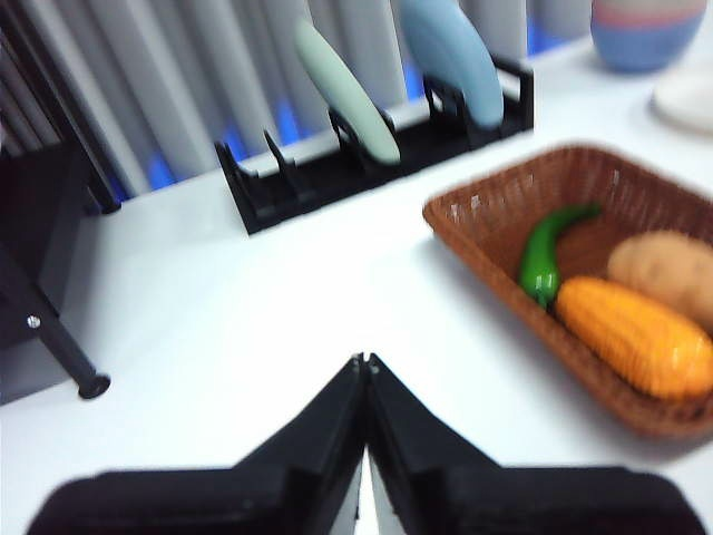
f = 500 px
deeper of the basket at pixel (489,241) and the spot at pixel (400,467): the basket at pixel (489,241)
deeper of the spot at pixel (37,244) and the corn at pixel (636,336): the spot at pixel (37,244)
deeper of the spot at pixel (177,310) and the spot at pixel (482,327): the spot at pixel (177,310)
